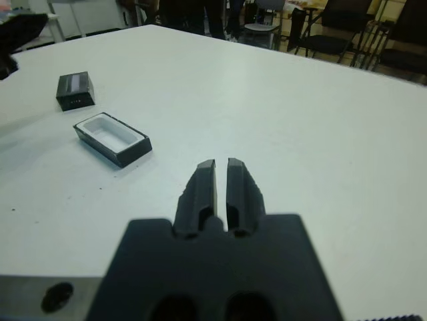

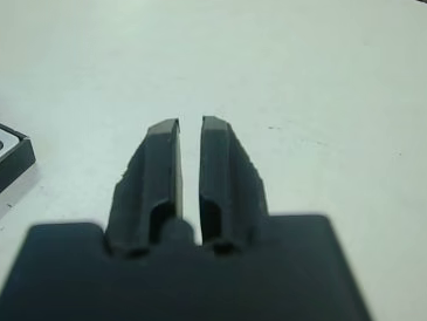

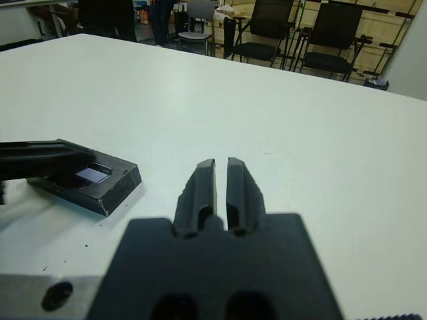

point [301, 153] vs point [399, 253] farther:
Point [301, 153]
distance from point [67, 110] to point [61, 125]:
49 mm
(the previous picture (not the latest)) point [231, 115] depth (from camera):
284 mm
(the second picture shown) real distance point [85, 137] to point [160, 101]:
71 mm
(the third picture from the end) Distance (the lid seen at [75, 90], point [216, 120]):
253 mm
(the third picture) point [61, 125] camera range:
301 mm
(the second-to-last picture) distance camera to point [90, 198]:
208 mm
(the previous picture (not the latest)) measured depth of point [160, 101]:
281 mm
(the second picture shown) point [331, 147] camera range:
278 mm
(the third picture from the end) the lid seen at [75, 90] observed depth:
346 mm
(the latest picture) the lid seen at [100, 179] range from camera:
197 mm
